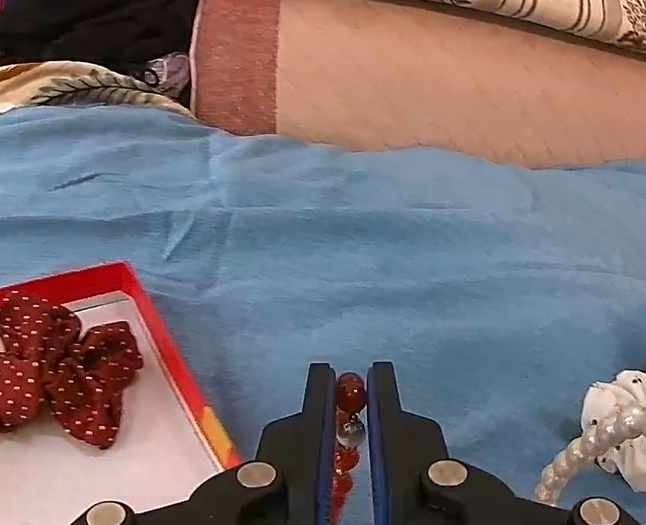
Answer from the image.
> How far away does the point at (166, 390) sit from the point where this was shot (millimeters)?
245 mm
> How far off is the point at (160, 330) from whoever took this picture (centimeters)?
24.8 cm
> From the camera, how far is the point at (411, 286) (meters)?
0.327 m
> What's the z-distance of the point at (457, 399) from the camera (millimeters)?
262 mm
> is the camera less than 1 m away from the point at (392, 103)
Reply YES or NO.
YES
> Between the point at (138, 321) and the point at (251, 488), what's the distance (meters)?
0.226 m
